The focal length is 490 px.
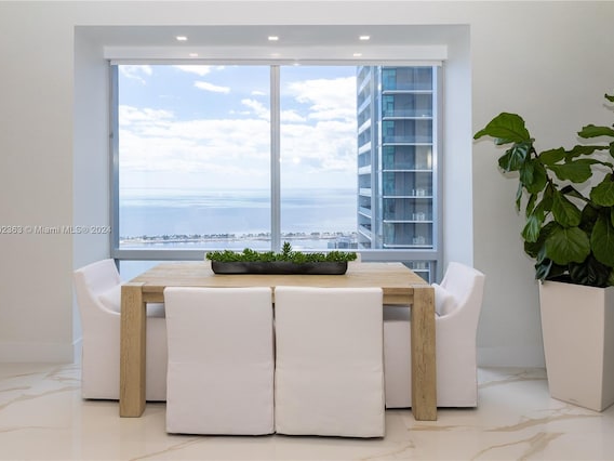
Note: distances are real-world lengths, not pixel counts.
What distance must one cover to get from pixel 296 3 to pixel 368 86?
992 mm

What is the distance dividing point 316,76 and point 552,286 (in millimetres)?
2635

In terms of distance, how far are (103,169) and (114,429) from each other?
242cm

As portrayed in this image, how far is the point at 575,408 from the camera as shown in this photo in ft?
9.32

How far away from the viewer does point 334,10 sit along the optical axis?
3.69 meters

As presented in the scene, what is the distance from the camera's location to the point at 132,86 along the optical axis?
4.38 m

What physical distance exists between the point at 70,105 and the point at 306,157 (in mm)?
1924

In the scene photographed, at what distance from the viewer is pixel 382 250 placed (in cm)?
436

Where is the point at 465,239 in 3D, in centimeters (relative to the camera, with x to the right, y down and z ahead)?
(125, 7, 380)

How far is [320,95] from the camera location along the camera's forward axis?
436 centimetres

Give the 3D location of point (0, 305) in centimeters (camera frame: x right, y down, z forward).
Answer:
(-236, 58, 381)

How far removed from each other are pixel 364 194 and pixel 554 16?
6.56ft

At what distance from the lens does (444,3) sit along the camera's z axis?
12.0 ft

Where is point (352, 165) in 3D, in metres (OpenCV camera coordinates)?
(0.42, -0.59, 4.39)

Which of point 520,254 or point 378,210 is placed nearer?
point 520,254

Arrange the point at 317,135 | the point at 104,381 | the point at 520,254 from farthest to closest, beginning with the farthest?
the point at 317,135, the point at 520,254, the point at 104,381

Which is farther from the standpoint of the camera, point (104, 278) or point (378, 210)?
point (378, 210)

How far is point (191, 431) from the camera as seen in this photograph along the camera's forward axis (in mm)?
2488

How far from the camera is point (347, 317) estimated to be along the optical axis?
2.39 metres

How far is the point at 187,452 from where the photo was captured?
234 cm

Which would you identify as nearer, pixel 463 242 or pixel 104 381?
pixel 104 381

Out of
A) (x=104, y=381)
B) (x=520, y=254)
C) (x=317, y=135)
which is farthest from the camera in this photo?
(x=317, y=135)

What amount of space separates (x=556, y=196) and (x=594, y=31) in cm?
158
